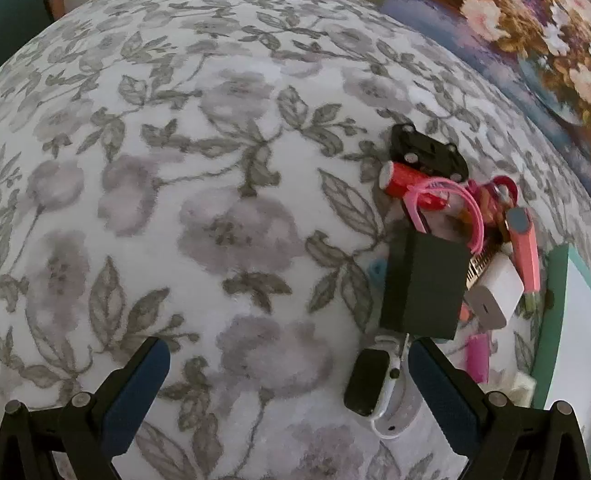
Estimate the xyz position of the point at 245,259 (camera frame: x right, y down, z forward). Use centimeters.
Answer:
(-2.9, 1.1, 16.3)

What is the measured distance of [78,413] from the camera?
4.9 cm

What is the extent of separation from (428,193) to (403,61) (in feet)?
0.704

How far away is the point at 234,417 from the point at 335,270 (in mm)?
106

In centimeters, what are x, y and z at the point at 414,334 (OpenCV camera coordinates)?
(5.9, 4.5, 12.4)

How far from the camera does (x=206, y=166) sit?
18.0cm

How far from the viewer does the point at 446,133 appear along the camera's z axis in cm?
24.2

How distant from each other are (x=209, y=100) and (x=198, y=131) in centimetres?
3.6

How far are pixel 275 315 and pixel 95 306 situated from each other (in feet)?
0.366

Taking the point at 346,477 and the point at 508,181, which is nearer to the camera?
the point at 346,477

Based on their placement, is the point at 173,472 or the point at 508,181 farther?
the point at 508,181

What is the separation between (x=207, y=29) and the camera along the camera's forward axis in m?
0.245

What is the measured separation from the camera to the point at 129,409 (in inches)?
2.55

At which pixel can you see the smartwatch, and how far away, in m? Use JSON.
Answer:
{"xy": [374, 384], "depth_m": 0.126}

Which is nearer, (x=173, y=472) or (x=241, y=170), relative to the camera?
(x=173, y=472)

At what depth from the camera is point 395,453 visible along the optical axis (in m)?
0.135

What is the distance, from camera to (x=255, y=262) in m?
0.164

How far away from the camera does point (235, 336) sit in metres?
0.147
